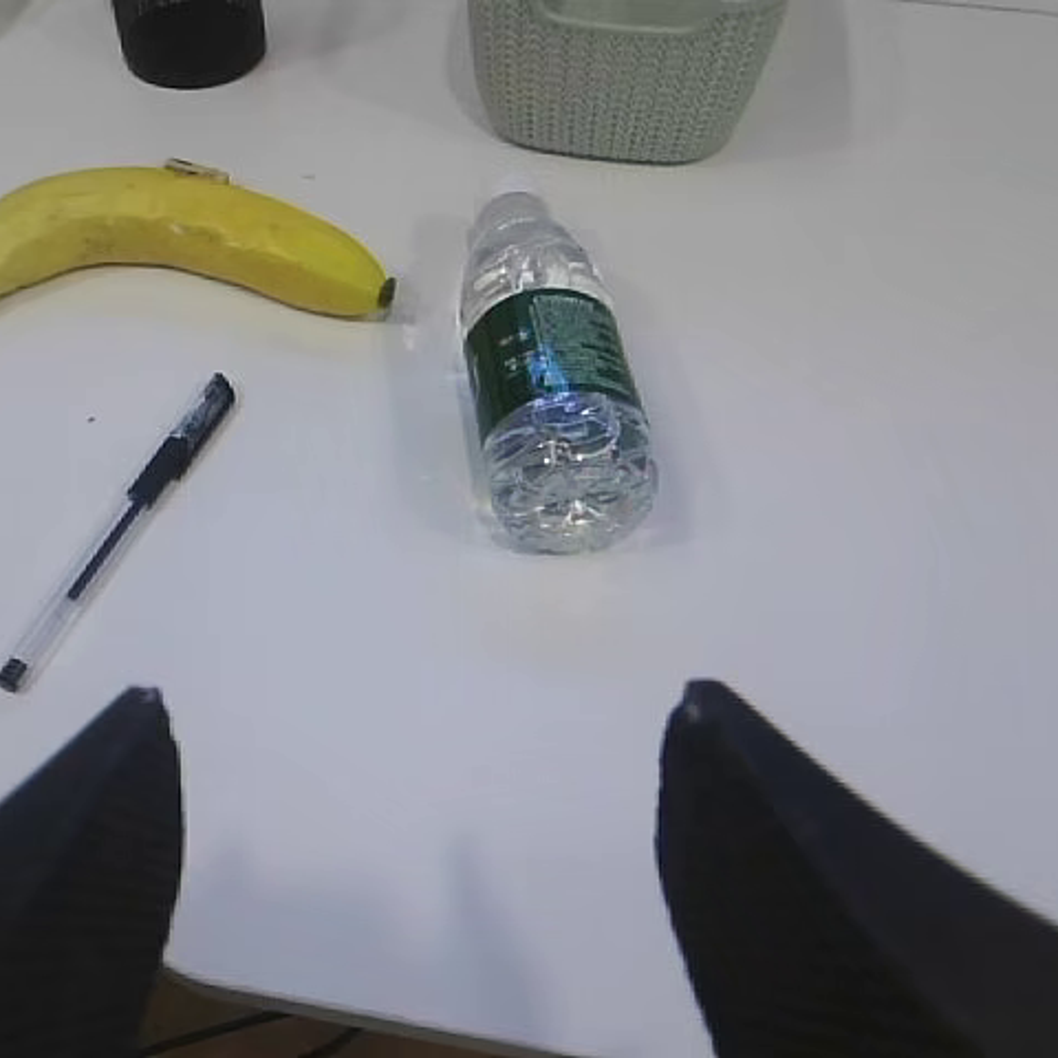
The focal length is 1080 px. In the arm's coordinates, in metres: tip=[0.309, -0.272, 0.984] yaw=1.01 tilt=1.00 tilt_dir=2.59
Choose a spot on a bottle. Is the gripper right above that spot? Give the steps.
Bottle: at (565, 435)
Going straight down, the gripper lands at: (409, 999)
Gap right in the image ≈ 0.054 m
Gap up in the image ≈ 0.165 m
Image right, in the arm's axes = (cos(yaw), sin(yaw)) = (cos(1.01), sin(1.01)) = (0.532, 0.847)
Image up, in the arm's axes = (-sin(yaw), cos(yaw)) = (-0.847, 0.532)
Move = gap right * image right + gap up * image up = 0.054 * (0.532, 0.847) + 0.165 * (-0.847, 0.532) = (-0.111, 0.134) m
Goal = tip + move = (0.309, -0.272) + (-0.111, 0.134) = (0.198, -0.138) m
Length of the move = sqrt((-0.111)^2 + 0.134^2) = 0.174 m
Lined up (within 0.02 m)? 0.174 >= 0.02, so no
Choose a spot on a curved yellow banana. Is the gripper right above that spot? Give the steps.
Curved yellow banana: at (184, 219)
Going straight down, the gripper lands at: (409, 999)
Gap right in the image ≈ -0.094 m
Gap up in the image ≈ 0.307 m
Image right, in the arm's axes = (cos(yaw), sin(yaw)) = (cos(1.01), sin(1.01)) = (0.532, 0.847)
Image up, in the arm's axes = (-sin(yaw), cos(yaw)) = (-0.847, 0.532)
Move = gap right * image right + gap up * image up = -0.094 * (0.532, 0.847) + 0.307 * (-0.847, 0.532) = (-0.310, 0.084) m
Goal = tip + move = (0.309, -0.272) + (-0.310, 0.084) = (-0.001, -0.188) m
Length of the move = sqrt((-0.310)^2 + 0.084^2) = 0.321 m
Lined up (within 0.02 m)? 0.321 >= 0.02, so no
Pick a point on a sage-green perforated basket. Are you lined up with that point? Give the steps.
Sage-green perforated basket: at (594, 78)
Going straight down, the gripper lands at: (409, 999)
Gap right in the image ≈ 0.089 m
Gap up in the image ≈ 0.382 m
Image right, in the arm's axes = (cos(yaw), sin(yaw)) = (cos(1.01), sin(1.01)) = (0.532, 0.847)
Image up, in the arm's axes = (-sin(yaw), cos(yaw)) = (-0.847, 0.532)
Move = gap right * image right + gap up * image up = 0.089 * (0.532, 0.847) + 0.382 * (-0.847, 0.532) = (-0.276, 0.279) m
Goal = tip + move = (0.309, -0.272) + (-0.276, 0.279) = (0.033, 0.007) m
Length of the move = sqrt((-0.276)^2 + 0.279^2) = 0.392 m
Lined up (within 0.02 m)? 0.392 >= 0.02, so no
